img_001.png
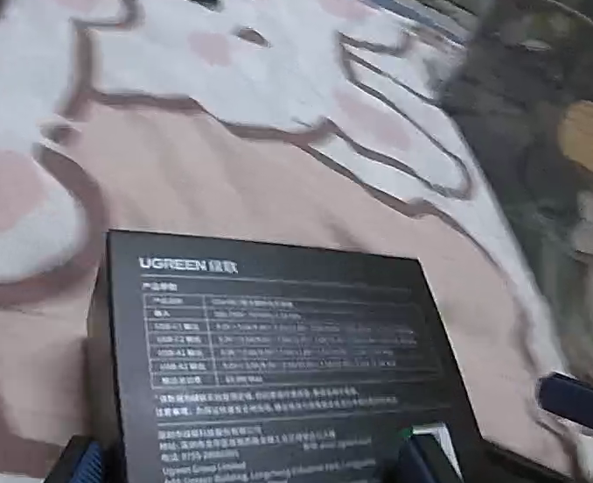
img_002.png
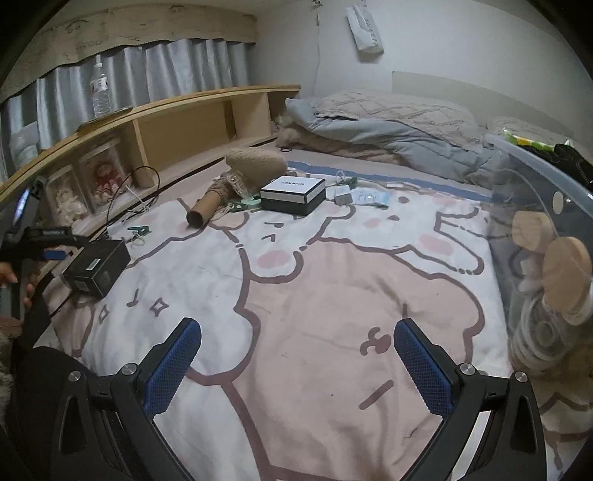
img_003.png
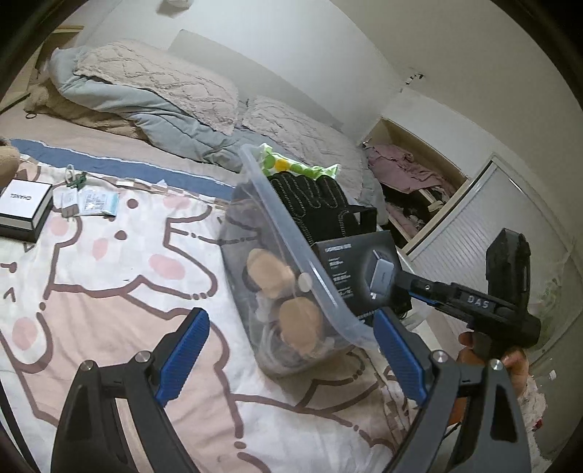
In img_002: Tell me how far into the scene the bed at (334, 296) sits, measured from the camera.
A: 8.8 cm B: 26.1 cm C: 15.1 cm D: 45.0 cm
B
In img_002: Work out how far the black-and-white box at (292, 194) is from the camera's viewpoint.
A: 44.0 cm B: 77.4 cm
A
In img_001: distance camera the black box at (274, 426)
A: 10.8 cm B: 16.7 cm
A
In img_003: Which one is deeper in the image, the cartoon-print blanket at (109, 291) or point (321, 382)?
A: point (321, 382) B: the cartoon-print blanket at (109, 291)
A
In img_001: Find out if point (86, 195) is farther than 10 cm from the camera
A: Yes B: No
A
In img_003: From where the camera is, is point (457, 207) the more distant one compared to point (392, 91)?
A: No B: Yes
A
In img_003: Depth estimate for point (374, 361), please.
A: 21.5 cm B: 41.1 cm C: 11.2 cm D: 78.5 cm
B
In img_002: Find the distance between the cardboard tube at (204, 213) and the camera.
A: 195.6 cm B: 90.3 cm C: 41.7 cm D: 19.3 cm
C
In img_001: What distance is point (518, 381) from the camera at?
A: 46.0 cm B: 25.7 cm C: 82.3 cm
B
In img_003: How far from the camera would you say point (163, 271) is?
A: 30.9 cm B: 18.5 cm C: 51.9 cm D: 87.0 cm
A
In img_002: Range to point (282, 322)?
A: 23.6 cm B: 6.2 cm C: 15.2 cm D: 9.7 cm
A
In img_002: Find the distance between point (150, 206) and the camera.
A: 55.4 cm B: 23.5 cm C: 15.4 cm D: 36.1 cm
A
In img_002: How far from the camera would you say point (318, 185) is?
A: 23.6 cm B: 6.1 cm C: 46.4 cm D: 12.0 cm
C
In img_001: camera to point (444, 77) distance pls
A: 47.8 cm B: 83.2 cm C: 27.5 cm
A
